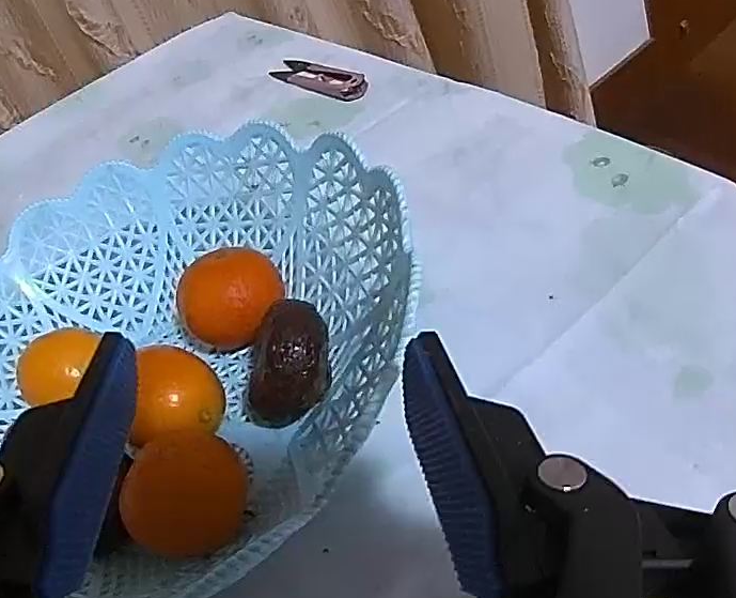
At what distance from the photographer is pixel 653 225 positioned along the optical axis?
8.96 inches

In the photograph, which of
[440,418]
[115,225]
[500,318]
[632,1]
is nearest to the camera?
[440,418]

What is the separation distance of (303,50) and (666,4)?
139.4 cm

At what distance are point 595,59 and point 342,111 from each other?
3.965 feet

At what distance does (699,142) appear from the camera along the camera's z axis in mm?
1376

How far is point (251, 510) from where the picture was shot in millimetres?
189

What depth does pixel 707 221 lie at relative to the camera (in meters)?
0.22

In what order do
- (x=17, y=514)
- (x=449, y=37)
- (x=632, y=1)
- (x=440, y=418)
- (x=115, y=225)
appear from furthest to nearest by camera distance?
(x=632, y=1), (x=449, y=37), (x=115, y=225), (x=440, y=418), (x=17, y=514)

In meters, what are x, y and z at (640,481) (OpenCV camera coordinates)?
(0.075, 0.052, 0.166)

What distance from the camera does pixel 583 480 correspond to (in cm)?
8.3

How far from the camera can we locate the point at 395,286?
187 millimetres

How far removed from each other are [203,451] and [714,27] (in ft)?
6.42

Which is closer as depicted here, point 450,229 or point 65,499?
point 65,499

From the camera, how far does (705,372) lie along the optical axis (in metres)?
0.18

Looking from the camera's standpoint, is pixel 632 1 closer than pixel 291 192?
No

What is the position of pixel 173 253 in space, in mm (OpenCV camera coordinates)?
(-85, -19, 280)

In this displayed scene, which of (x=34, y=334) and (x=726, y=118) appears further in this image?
(x=726, y=118)

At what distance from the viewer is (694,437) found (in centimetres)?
16.8

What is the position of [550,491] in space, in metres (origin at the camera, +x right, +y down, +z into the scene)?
(0.024, 0.026, 0.082)

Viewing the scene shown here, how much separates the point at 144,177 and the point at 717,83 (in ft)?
5.49

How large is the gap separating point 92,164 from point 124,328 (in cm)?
20.4

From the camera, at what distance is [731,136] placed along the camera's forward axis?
1363 mm

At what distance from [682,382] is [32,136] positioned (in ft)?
1.61
